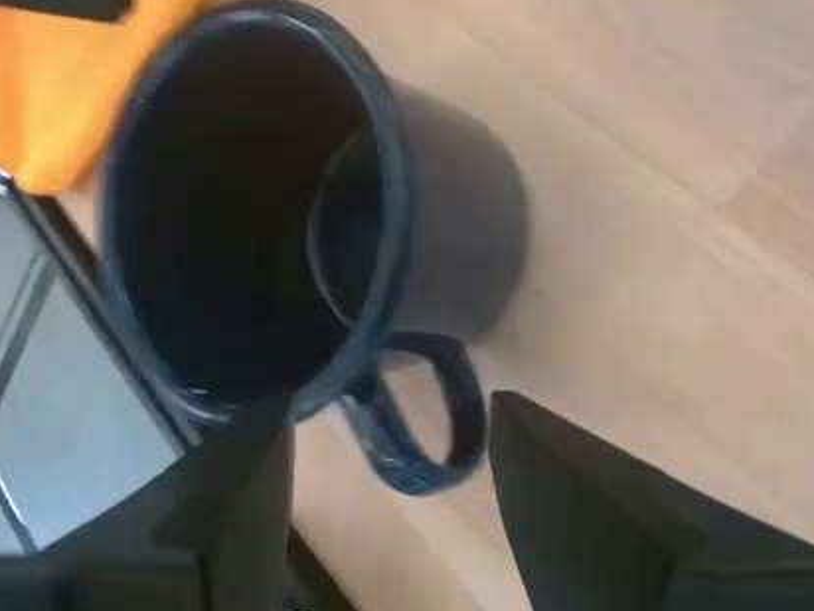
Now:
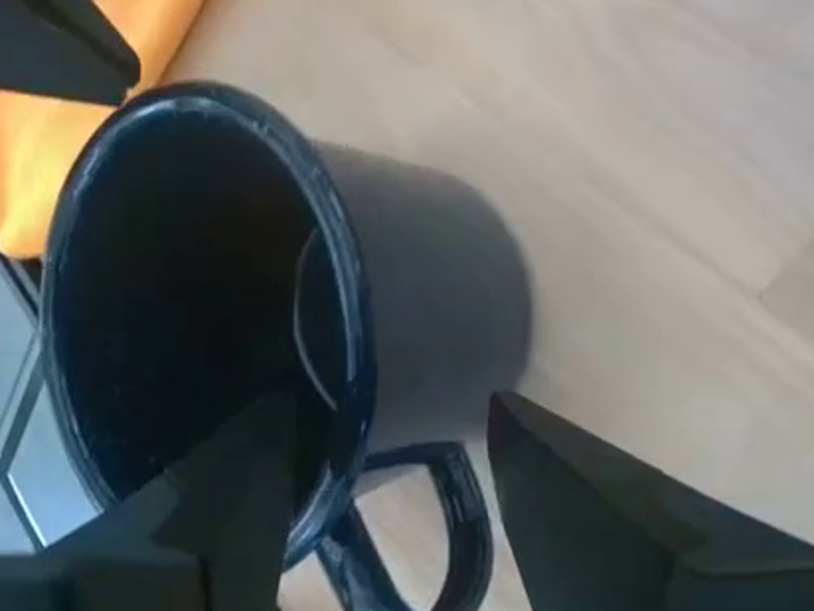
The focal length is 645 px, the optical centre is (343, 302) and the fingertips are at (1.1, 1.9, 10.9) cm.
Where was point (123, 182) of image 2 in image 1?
[192, 86]
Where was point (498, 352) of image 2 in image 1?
[499, 271]
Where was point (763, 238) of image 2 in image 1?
[726, 160]
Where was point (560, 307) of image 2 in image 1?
[554, 227]
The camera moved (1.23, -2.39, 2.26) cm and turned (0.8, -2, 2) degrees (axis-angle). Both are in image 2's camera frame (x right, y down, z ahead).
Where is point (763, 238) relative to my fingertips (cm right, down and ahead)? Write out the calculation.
Same point in image 1: (726, 160)
Lens distortion: small
Without the rotation = (726, 160) rotated by (-0.8, 2, -2) degrees = (751, 153)
Parallax in y = 153 − 238 = -85 px
Pixels from centre = 153 − 302 = -149 px
Depth = (focal length × move down − pixels from centre × move ahead) / parallax = (645 × (-2.39) − (-149) × 2.26) / (-85) = (-1541.55 − (-336.74)) / (-85) = -1204.81 / (-85) = 14.2 cm
Right of the camera = (x − centre x) × depth / focal length = (763 − 343) × 14.2 / 645 = 9.2 cm
Down from the camera = (y − centre y) × depth / focal length = (238 − 302) × 14.2 / 645 = -1.4 cm
Offset = (right, down, depth) − fingertips = (9.2, -1.4, 14.2) − (1.1, 1.9, 10.9) = (8.1, -3.3, 3.3) cm
Is that point where the fingertips would close? no
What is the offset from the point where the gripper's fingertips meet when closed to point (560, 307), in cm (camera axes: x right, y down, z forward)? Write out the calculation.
Same point in image 1: (554, 227)
Lens distortion: small
Without the rotation = (554, 227) rotated by (-0.8, 2, -2) degrees = (576, 227)
Parallax in y = 227 − 307 = -80 px
Pixels from centre = 227 − 302 = -75 px
Depth = (focal length × move down − pixels from centre × move ahead) / parallax = (645 × (-2.39) − (-75) × 2.26) / (-80) = (-1541.55 − (-169.5)) / (-80) = -1372.05 / (-80) = 17.2 cm
Right of the camera = (x − centre x) × depth / focal length = (560 − 343) × 17.2 / 645 = 5.8 cm
Down from the camera = (y − centre y) × depth / focal length = (307 − 302) × 17.2 / 645 = 0.1 cm
Offset = (right, down, depth) − fingertips = (5.8, 0.1, 17.2) − (1.1, 1.9, 10.9) = (4.7, -1.8, 6.3) cm
Is that point where the fingertips would close? no
